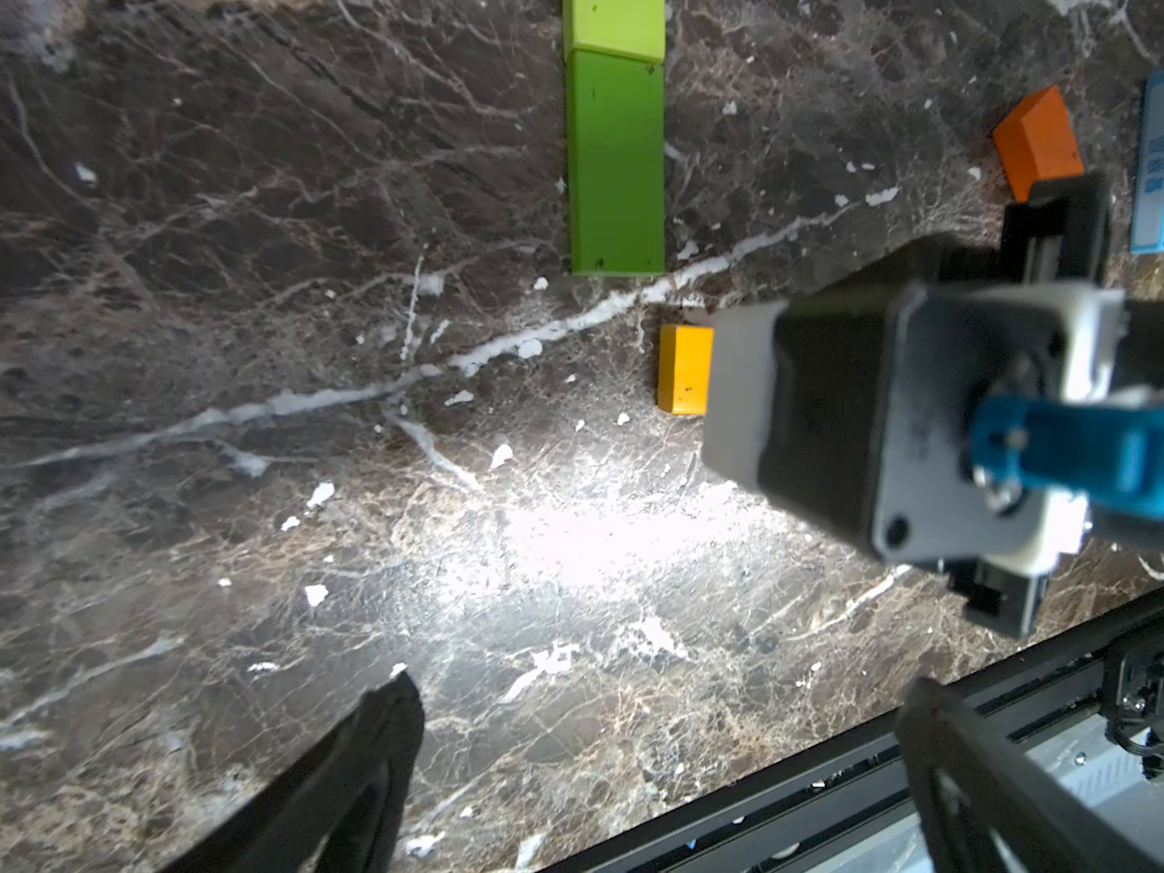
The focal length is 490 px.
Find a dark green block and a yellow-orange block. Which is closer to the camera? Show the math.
Dark green block: at (612, 86), depth ≈ 15.3 cm
Yellow-orange block: at (684, 350), depth ≈ 17.4 cm
Comparison: 15.3 < 17.4
Closer: dark green block
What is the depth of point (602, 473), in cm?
18.4
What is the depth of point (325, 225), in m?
0.142
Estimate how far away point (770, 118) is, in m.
0.189
